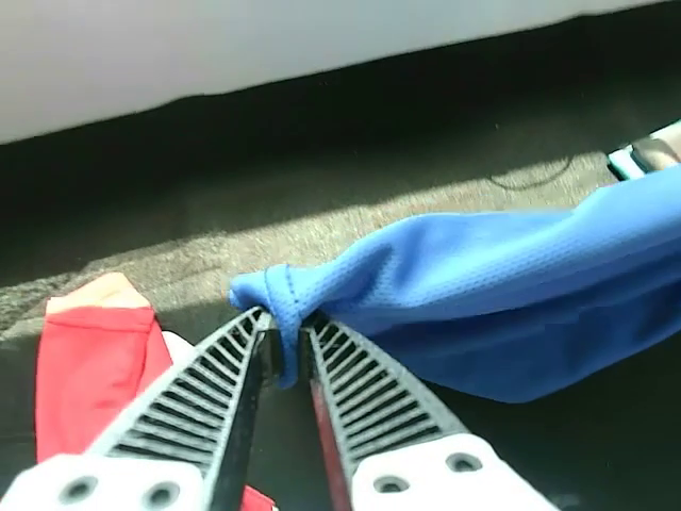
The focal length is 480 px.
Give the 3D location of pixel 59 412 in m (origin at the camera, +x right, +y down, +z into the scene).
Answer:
(-0.207, 0.126, 0.372)

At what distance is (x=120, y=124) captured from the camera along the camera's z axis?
51.0 centimetres

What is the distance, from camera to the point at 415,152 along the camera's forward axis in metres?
0.46

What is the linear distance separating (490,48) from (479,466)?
48.6 cm

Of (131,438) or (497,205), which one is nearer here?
(131,438)

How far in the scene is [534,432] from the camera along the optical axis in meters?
0.34

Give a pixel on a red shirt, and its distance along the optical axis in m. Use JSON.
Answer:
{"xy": [90, 373], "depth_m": 0.383}

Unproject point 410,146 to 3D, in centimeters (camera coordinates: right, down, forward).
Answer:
(7.7, -9.7, 46.1)

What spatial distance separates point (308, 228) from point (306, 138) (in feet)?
0.32

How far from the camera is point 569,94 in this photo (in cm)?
46.5

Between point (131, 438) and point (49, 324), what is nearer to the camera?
point (131, 438)

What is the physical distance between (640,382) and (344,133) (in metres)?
0.32

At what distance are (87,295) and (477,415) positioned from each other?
334 millimetres

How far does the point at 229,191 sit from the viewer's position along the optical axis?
462 millimetres

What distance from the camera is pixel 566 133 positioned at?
1.466ft

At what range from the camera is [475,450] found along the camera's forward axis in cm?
7.9

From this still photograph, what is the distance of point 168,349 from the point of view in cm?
39.8
